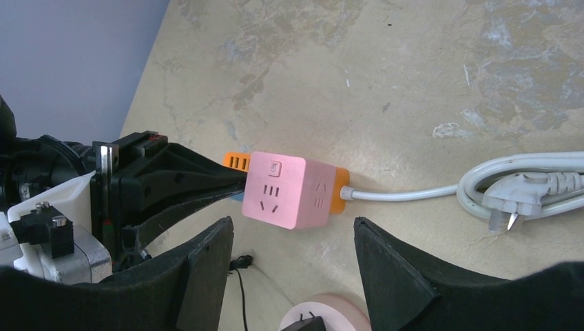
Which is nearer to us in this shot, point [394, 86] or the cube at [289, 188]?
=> the cube at [289, 188]
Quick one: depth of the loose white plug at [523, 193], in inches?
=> ~8 inches
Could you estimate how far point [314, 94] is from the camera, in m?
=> ~0.35 meters
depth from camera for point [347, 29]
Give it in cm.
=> ~33 centimeters
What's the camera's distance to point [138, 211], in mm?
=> ~189 millimeters
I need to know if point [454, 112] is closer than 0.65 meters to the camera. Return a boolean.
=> true
